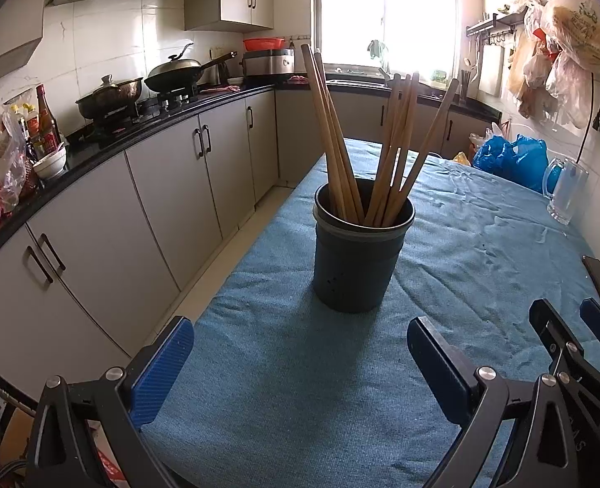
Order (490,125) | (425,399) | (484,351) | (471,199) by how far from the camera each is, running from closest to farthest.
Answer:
(425,399)
(484,351)
(471,199)
(490,125)

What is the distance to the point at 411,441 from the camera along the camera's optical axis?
0.132 meters

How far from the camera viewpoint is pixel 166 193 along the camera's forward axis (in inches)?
33.87

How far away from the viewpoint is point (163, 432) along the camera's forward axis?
134 mm

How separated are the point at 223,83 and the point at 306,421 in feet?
6.132

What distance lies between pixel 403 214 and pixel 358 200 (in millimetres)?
42

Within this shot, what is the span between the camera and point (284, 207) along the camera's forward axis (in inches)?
14.10

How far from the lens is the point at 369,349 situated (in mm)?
199

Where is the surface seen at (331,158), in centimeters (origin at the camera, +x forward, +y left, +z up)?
(19.5, -2.5, 6.9)

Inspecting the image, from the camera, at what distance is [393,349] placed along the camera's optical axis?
198 mm

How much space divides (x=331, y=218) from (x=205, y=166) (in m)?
1.022

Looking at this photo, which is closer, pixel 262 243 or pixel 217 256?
pixel 262 243

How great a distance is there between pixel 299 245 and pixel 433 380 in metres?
0.233

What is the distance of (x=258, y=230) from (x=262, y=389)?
4.410ft

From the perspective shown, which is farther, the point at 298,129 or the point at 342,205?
the point at 298,129

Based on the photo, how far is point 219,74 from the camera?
1.415 metres

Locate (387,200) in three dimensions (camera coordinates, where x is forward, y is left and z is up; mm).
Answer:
(208, -75, 37)

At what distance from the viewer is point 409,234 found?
32.2 cm

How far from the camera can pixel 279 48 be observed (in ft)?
4.924

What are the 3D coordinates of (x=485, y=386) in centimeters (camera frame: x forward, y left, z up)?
(5.5, -5.8, -4.5)

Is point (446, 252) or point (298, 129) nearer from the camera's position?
point (446, 252)

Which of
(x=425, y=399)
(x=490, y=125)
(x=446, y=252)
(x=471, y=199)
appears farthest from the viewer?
(x=490, y=125)

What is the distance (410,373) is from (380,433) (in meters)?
0.059
